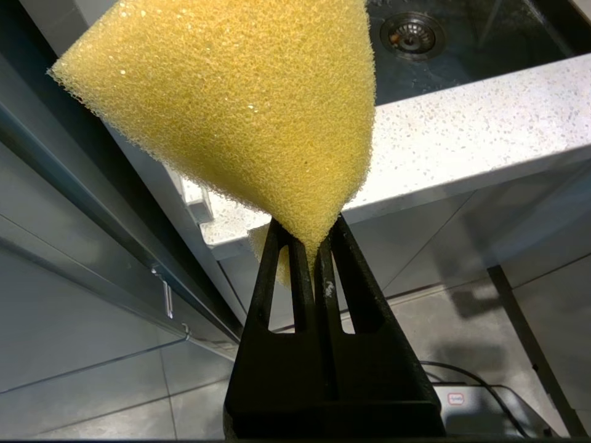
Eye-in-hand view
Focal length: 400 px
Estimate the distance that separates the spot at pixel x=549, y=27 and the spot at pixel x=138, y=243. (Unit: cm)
around 79 centimetres
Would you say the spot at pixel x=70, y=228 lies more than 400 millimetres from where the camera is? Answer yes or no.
no
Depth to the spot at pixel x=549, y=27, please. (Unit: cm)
around 72 centimetres
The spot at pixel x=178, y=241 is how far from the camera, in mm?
around 401 millimetres
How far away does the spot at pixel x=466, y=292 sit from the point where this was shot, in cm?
around 112 centimetres
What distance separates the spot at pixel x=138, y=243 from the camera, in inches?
around 12 inches
